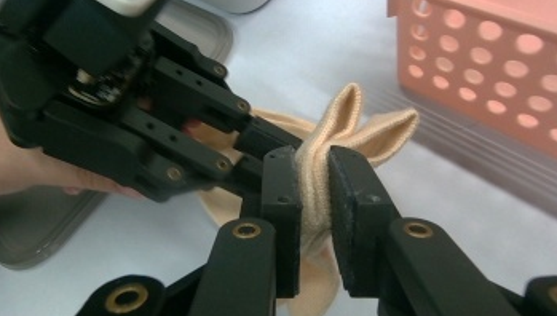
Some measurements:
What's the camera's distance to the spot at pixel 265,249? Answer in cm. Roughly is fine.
6 centimeters
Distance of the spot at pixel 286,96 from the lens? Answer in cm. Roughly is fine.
24 centimeters
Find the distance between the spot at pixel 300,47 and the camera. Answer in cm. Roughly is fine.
25 centimeters
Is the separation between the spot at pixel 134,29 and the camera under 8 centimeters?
nope
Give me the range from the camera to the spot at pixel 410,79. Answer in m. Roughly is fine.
0.20 meters
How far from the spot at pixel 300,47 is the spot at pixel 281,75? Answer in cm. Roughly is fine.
3 centimeters
